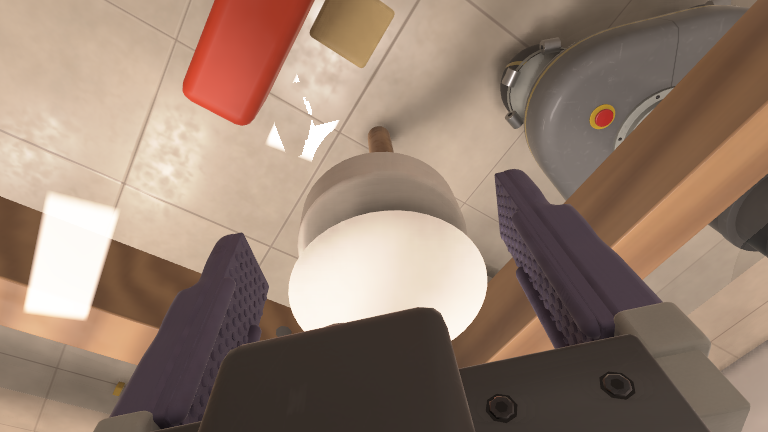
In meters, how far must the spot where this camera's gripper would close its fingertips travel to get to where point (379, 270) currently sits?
0.03

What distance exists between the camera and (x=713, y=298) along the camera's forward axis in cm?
142.3

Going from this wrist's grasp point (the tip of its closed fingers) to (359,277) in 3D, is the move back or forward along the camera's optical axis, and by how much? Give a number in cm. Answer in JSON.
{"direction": "forward", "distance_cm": 2.1}

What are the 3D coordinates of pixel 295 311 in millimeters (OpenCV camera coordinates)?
(-40, 44, 187)

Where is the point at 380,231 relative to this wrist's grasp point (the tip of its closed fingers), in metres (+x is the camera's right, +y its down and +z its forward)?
(0.002, 0.000, 0.009)

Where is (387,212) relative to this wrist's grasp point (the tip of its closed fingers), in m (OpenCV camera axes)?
(0.005, -0.008, 0.005)

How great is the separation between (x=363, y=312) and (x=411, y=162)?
0.256 feet

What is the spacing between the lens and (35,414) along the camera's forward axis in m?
1.48

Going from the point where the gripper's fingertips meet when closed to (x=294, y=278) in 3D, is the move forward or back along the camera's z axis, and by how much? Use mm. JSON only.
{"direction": "forward", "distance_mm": 19}

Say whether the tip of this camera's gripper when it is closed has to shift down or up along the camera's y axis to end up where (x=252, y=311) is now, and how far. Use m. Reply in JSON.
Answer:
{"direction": "down", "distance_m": 0.027}

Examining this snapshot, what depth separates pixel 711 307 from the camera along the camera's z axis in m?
1.45

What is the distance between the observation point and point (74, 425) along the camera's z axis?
5.018 feet

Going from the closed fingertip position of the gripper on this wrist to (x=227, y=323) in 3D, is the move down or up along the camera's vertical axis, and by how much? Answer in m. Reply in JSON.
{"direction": "down", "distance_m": 0.027}

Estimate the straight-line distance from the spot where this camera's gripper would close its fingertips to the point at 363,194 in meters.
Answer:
0.04

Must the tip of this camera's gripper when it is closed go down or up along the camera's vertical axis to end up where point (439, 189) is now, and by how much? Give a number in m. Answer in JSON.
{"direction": "up", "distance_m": 0.019}

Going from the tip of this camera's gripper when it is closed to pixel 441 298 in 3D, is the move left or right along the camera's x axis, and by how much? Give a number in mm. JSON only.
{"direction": "right", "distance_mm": 30}

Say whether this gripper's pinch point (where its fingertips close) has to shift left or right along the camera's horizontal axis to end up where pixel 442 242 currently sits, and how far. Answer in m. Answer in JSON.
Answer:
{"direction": "right", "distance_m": 0.028}

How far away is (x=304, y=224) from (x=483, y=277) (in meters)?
0.09

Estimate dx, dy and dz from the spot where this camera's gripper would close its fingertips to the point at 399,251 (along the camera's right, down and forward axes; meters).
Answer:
(0.010, 0.008, 0.015)
